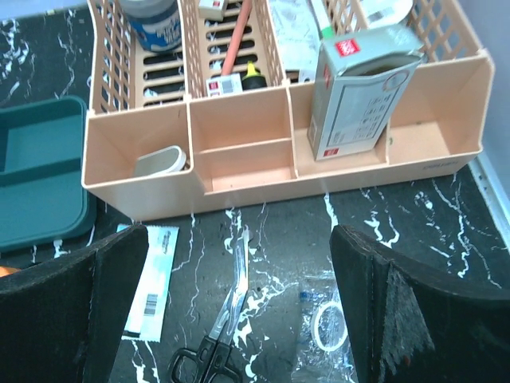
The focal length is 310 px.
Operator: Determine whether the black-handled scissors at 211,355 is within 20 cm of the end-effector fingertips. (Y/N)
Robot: Y
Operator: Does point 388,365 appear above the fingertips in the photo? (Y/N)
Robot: N
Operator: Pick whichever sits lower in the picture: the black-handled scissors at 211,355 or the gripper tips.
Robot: the black-handled scissors at 211,355
